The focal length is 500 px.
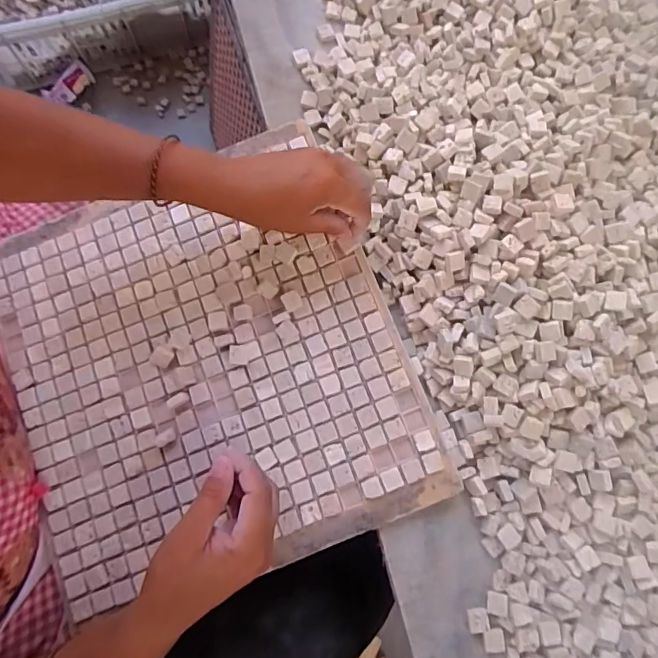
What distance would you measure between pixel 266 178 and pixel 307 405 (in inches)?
7.09

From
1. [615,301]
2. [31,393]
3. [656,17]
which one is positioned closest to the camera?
[615,301]

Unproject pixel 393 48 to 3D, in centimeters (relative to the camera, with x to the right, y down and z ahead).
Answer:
(6.5, -28.3, 49.3)

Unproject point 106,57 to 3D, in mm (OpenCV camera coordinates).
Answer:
(-424, -518, 961)

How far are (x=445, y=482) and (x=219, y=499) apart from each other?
0.172 metres

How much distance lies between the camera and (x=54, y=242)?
0.460 m

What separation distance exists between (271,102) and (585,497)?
445 millimetres

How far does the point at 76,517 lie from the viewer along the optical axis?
41.6cm

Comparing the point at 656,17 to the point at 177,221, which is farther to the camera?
the point at 656,17

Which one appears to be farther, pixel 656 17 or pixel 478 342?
pixel 656 17

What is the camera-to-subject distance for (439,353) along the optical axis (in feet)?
1.363

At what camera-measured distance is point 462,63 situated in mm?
490

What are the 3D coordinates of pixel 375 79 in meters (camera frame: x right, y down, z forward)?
(0.045, -0.237, 0.468)

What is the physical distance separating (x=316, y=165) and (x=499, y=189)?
160mm

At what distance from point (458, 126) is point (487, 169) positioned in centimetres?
6.2

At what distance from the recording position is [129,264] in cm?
45.2

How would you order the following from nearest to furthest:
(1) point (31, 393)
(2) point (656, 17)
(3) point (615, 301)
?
(3) point (615, 301) < (1) point (31, 393) < (2) point (656, 17)

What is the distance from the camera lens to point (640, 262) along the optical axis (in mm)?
413

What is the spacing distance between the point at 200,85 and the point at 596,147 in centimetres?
84.6

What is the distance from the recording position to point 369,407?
40.7 centimetres

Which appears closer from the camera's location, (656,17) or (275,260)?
(275,260)

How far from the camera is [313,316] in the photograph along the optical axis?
1.397ft

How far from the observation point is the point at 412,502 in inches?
15.55
